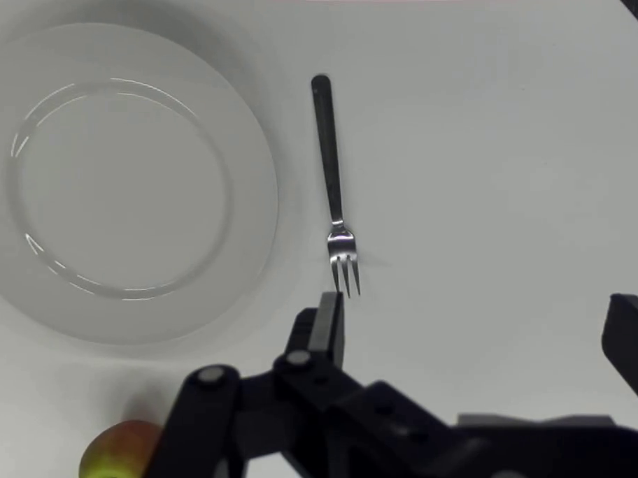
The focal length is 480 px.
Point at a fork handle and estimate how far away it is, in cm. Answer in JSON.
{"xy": [320, 84], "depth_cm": 39.4}
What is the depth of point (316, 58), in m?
0.39
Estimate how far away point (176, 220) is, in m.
0.40
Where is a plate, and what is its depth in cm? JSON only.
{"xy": [109, 175], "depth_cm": 39.1}
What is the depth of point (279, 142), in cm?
40.4
